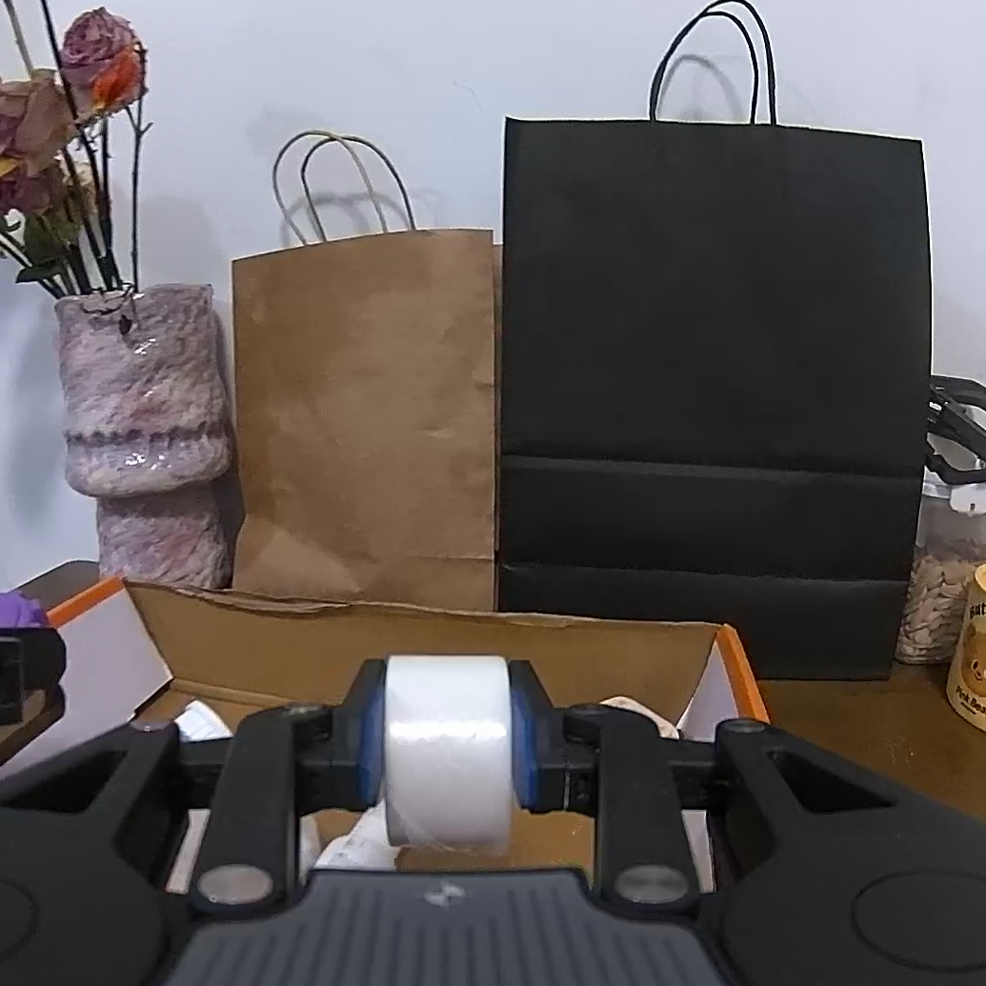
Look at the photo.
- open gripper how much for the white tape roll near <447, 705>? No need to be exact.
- 2 cm.
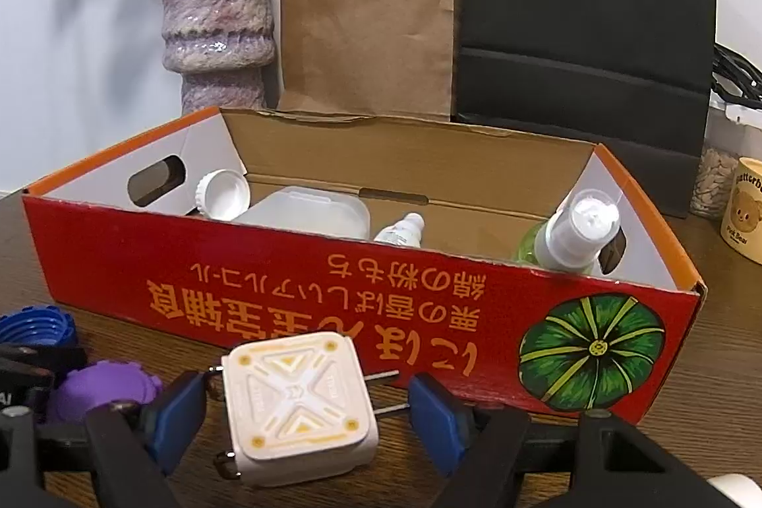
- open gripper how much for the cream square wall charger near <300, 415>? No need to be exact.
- 4 cm.
